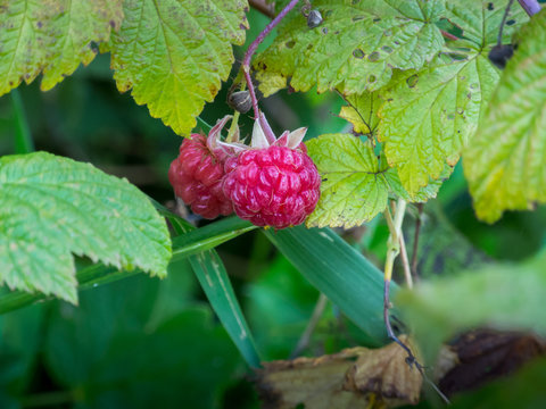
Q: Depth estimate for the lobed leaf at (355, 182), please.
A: 6.2 in
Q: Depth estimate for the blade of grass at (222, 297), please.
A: 6.9 in
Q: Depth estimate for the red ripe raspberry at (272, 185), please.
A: 5.7 in
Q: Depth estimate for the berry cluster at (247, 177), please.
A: 5.7 in
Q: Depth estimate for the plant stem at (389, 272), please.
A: 6.5 in
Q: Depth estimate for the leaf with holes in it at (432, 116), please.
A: 5.9 in
